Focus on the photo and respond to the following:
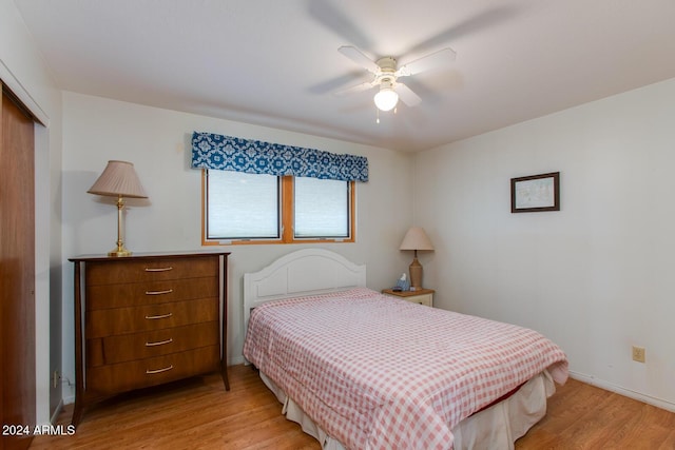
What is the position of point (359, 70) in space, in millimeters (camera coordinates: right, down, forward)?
(144, -1036, 2193)

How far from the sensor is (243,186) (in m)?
3.28

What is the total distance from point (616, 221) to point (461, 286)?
5.27 feet

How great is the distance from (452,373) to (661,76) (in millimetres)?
2562

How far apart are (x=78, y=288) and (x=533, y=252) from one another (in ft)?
12.1

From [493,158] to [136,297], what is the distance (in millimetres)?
3502

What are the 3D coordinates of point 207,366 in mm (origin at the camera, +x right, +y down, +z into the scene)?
(-1019, 1106, 2568)

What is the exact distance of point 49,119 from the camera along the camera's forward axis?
85.0 inches

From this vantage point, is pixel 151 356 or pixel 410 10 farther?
pixel 151 356

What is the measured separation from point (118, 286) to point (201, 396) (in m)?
1.06

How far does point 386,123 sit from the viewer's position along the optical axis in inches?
127

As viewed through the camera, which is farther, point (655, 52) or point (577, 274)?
point (577, 274)

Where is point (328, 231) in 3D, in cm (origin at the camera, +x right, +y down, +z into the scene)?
(-10, 7, 382)

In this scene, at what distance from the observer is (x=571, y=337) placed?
2.89 meters

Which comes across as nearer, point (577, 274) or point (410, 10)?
point (410, 10)

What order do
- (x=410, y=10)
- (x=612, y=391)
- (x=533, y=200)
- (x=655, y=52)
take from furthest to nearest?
(x=533, y=200)
(x=612, y=391)
(x=655, y=52)
(x=410, y=10)

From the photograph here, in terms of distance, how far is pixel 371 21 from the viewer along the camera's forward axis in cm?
167

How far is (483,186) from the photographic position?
3592mm

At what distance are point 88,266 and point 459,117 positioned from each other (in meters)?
3.19

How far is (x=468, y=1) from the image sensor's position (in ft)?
5.04

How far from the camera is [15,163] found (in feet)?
5.93

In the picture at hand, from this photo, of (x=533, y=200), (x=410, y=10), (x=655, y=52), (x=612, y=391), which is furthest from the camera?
(x=533, y=200)

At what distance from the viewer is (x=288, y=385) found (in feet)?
7.03
